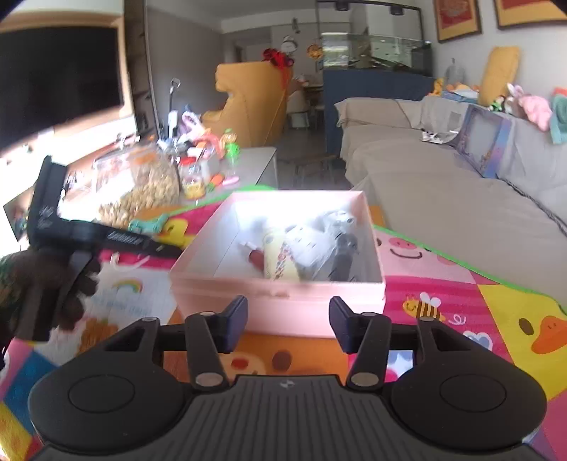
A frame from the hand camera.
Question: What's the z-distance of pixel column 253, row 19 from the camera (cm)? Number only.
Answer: 410.0

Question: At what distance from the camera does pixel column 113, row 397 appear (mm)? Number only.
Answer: 42

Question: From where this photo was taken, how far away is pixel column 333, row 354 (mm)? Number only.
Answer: 224

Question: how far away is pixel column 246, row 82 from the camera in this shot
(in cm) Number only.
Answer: 170.5

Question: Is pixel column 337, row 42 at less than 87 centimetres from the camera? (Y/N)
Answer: N

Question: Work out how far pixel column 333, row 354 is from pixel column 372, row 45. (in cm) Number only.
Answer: 255.5

